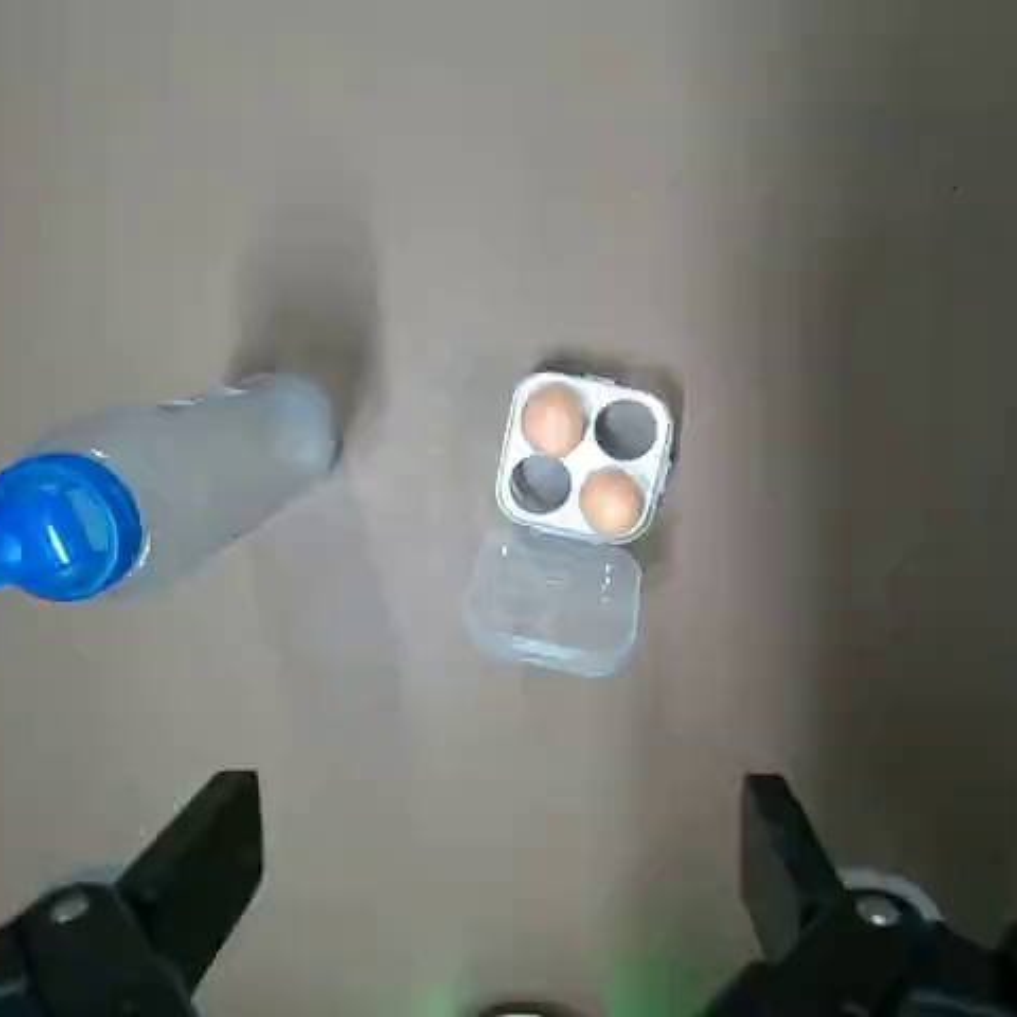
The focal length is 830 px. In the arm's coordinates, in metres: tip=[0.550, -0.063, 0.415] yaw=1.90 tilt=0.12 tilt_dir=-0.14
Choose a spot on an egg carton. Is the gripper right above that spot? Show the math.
Egg carton: at (587, 454)
Going straight down, the gripper lands at: (579, 461)
Gap right in the picture ≈ 0.006 m
Gap up in the picture ≈ 0.004 m
Picture right, in the arm's axes = (cos(yaw), sin(yaw)) = (cos(1.90), sin(1.90)) = (-0.323, 0.946)
Picture up, in the arm's axes = (-sin(yaw), cos(yaw)) = (-0.946, -0.323)
Move = gap right × picture right + gap up × picture up = 0.006 × (-0.323, 0.946) + 0.004 × (-0.946, -0.323) = (-0.006, 0.004) m
New position = tip + move = (0.550, -0.063) + (-0.006, 0.004) = (0.544, -0.059) m
Length of the move = √((-0.006)² + 0.004²) = 0.007 m
Lined up (within 0.02 m)? 0.007 < 0.02, so yes
